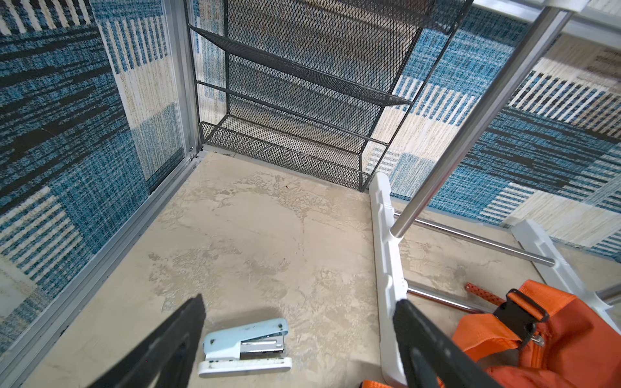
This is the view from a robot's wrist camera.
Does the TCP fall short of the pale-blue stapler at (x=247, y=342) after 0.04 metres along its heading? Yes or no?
Yes
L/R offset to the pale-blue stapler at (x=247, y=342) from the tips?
6.3 centimetres to the left to line up with the pale-blue stapler at (x=247, y=342).
